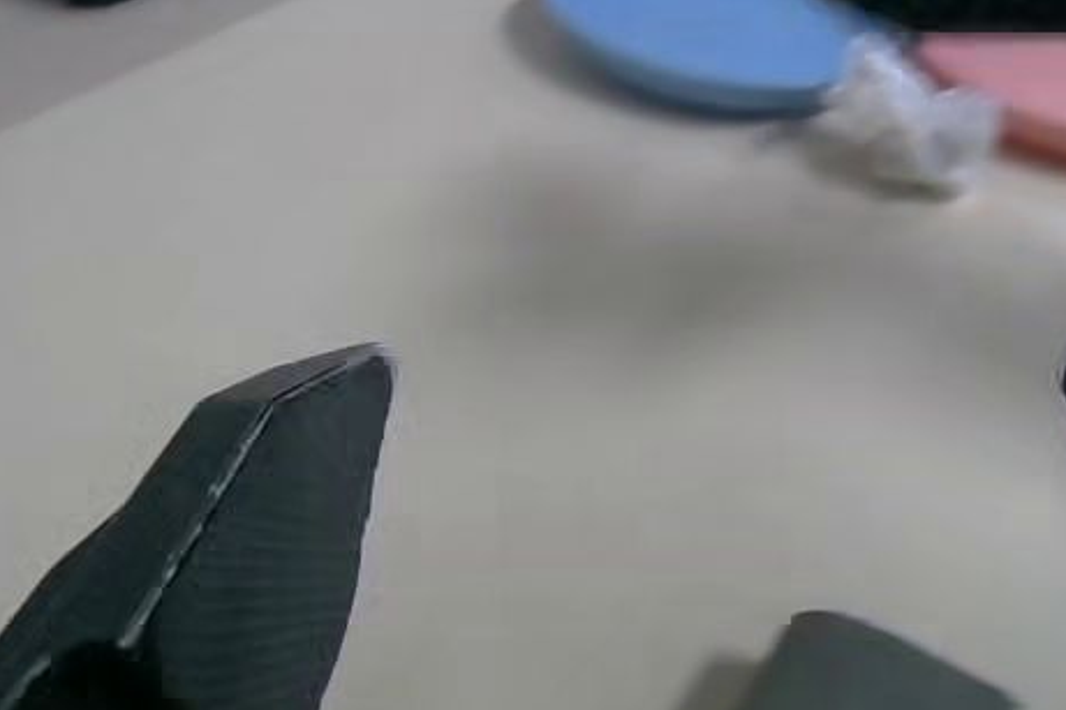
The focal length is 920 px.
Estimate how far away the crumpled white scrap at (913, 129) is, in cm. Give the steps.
Real size: about 7.3 cm
Endpoints: (835, 82), (974, 165)
Size in the image = sqrt((974 - 835)^2 + (165 - 82)^2) = 162 px
Distance = focal length * real size / size in the image = 920 * 7.3 / 162 = 41.5 cm
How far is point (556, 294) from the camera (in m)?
0.33
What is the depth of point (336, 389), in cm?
8.5
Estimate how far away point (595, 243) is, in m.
0.36
